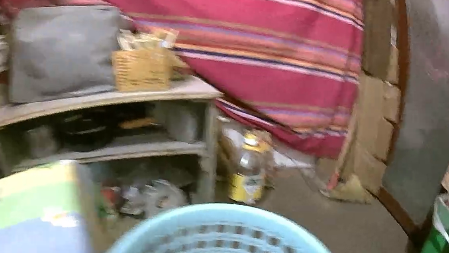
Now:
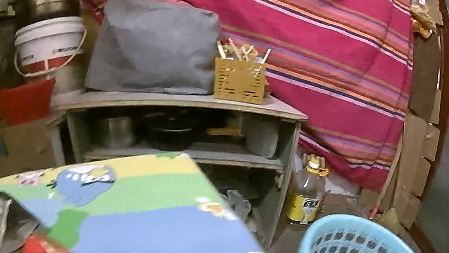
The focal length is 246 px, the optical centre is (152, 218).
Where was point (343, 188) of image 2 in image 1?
[297, 160]
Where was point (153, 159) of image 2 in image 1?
[35, 172]
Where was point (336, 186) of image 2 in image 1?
[289, 158]
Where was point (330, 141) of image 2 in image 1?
[272, 114]
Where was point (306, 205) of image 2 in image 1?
[248, 184]
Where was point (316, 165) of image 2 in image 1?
[253, 141]
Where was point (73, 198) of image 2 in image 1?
out of view
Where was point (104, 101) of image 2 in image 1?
[19, 115]
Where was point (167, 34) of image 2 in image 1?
[67, 39]
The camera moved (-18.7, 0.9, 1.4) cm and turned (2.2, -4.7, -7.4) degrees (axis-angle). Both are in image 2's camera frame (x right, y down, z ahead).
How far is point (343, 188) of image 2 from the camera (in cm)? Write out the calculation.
Same point in image 1: (297, 160)
Lens distortion: too large to triangulate
Estimated depth ≈ 119.9 cm
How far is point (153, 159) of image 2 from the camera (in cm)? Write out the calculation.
Same point in image 1: (35, 172)
Lens distortion: too large to triangulate
Estimated depth ≈ 44.7 cm
